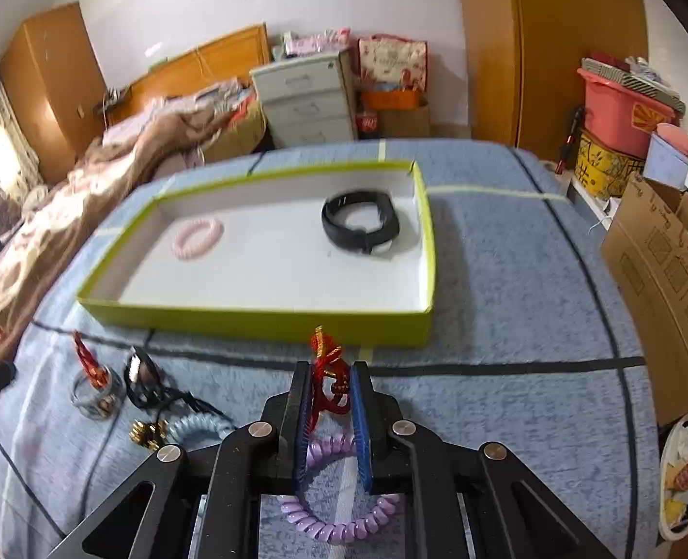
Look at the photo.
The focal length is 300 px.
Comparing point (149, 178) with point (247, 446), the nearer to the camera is point (247, 446).
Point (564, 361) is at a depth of 12.6 cm.
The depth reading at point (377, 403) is 9.0 cm.
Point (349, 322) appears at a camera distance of 13.9 cm.
